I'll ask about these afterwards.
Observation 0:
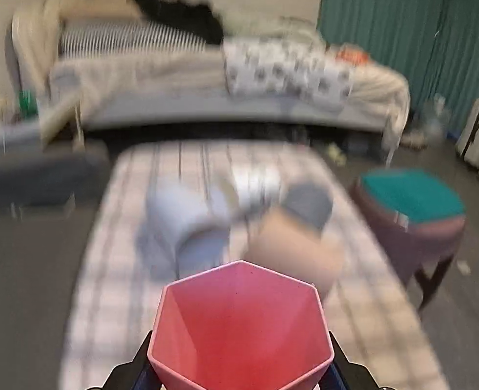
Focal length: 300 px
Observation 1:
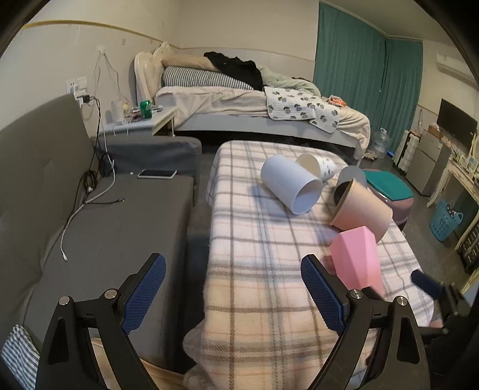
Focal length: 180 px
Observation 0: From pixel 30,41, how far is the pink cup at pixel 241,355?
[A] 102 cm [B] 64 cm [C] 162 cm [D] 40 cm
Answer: [C]
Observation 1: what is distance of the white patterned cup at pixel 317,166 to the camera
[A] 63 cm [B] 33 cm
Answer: [B]
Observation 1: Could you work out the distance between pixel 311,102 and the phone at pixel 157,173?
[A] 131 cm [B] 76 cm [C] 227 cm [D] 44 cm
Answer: [A]
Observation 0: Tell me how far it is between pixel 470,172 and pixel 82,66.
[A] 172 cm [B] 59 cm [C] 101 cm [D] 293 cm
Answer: [D]
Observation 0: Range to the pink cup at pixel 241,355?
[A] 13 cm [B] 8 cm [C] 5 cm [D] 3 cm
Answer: [A]
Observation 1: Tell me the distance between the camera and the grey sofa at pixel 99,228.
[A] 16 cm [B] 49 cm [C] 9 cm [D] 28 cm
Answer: [B]
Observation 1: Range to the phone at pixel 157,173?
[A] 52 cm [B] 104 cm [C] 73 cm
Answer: [C]
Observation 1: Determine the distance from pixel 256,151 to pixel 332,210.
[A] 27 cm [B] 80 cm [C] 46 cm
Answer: [A]
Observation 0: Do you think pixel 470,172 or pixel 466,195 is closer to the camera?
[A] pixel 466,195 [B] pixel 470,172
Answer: [A]
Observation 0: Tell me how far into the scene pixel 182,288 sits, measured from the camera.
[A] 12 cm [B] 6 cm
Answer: [A]
